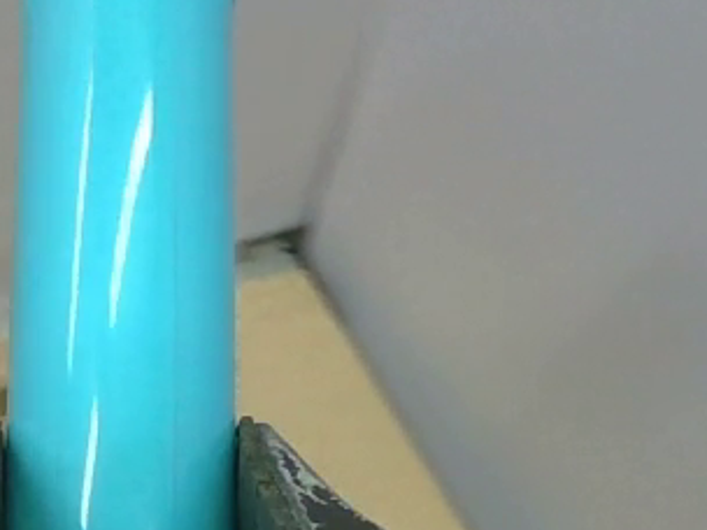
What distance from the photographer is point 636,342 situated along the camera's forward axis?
51.1 centimetres

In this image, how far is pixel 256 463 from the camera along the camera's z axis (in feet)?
0.402

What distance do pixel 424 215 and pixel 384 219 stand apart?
4.4 cm

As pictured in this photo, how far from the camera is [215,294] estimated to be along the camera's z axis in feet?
0.446

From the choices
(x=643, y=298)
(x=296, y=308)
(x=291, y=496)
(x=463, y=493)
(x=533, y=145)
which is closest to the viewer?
(x=291, y=496)

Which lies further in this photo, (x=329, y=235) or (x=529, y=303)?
(x=329, y=235)

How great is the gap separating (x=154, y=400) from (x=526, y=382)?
1.564 feet

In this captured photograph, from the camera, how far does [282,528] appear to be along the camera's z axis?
3.99 inches

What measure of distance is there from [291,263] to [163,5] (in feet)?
2.062

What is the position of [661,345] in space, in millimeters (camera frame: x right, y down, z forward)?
(135, 37, 496)

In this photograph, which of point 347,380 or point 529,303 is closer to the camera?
point 529,303

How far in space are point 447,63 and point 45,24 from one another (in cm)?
48.1

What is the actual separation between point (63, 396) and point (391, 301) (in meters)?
0.579

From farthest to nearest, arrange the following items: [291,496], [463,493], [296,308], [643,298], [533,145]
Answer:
1. [296,308]
2. [463,493]
3. [533,145]
4. [643,298]
5. [291,496]

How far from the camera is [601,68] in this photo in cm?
50.1

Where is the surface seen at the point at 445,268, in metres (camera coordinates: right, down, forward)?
(0.052, 0.003, 0.639)

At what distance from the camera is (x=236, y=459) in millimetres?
132

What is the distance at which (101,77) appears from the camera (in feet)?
0.443

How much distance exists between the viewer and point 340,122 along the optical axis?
2.339ft

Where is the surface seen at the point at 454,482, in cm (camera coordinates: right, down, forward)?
(6.1, 13.8, 66.2)

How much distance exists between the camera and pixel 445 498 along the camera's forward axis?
25.63 inches

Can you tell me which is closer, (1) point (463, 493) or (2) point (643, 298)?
(2) point (643, 298)

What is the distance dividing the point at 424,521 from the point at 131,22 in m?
0.537
